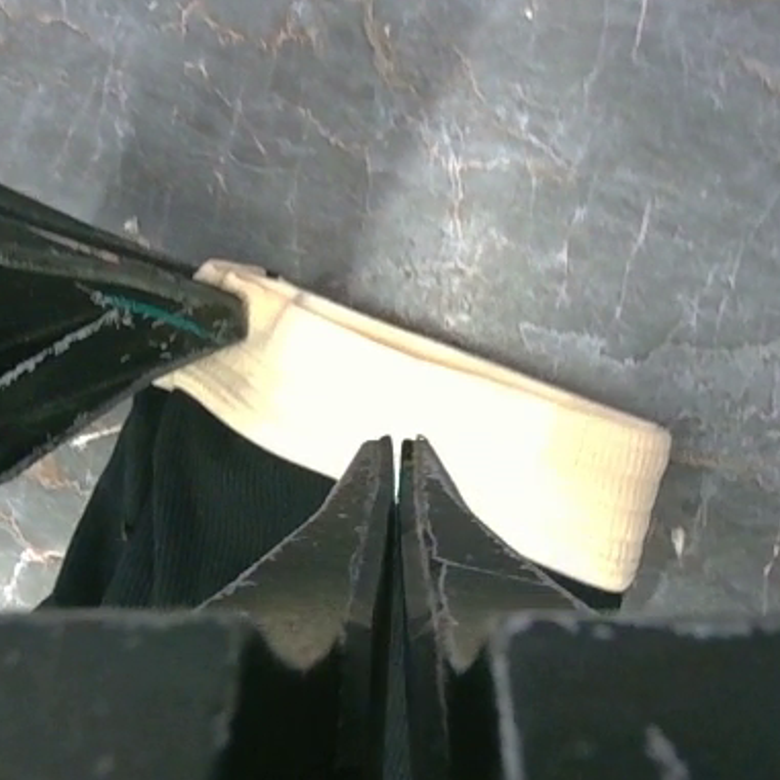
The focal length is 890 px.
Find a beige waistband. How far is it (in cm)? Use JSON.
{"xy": [334, 379], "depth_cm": 21.9}
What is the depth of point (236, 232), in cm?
23.9
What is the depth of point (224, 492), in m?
0.23
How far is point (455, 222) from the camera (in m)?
0.22
